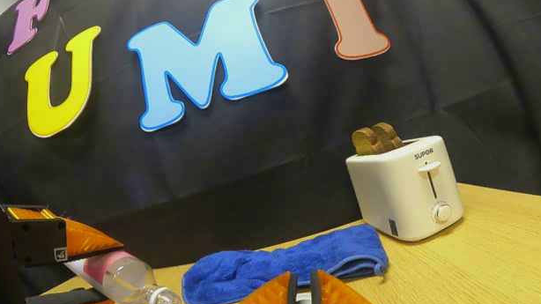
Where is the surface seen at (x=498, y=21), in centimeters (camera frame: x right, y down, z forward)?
(54.0, -36.8, 44.3)

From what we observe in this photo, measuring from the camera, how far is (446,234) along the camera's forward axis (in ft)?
1.114

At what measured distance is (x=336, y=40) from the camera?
2.086ft

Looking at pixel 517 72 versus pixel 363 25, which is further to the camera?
pixel 363 25

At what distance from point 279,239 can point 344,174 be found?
0.219m

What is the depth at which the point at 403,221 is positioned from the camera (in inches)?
14.40

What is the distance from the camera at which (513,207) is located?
0.309 m

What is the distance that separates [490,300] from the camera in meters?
0.159

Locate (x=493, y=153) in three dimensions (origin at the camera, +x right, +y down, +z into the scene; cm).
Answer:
(54.0, 0.5, 52.8)

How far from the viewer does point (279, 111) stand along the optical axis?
61.0 cm

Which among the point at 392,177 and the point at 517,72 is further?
the point at 517,72

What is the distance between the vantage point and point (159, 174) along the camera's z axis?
0.608 m

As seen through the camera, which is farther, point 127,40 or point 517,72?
point 127,40

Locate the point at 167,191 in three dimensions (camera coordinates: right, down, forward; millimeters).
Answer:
(-235, 101, 605)

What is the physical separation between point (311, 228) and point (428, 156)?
331 millimetres

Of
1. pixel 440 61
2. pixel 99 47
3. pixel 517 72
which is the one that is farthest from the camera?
pixel 99 47

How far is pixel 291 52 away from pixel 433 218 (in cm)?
50.7

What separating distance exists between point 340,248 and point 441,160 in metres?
0.207

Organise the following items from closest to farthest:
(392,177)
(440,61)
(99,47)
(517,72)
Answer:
(392,177)
(517,72)
(440,61)
(99,47)

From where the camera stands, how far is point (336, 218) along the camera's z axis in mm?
592

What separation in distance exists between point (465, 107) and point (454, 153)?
135 millimetres

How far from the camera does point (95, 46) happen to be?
661 mm

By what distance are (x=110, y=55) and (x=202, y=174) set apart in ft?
1.541
